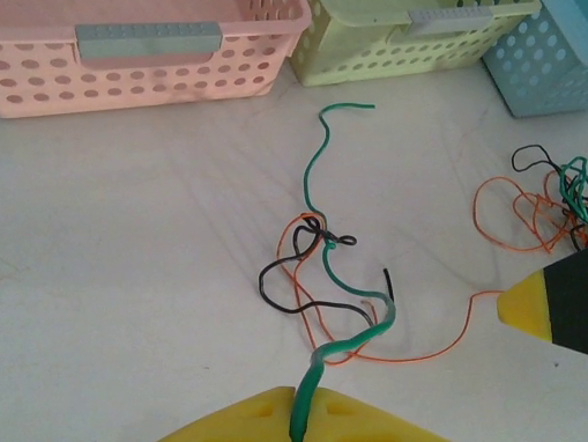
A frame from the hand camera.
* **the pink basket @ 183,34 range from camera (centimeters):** 25.7
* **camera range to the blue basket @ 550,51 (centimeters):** 37.9
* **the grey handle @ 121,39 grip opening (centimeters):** 1.6
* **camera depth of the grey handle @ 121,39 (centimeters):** 24.4
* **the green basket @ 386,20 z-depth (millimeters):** 313
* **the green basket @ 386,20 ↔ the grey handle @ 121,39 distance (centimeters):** 17.8
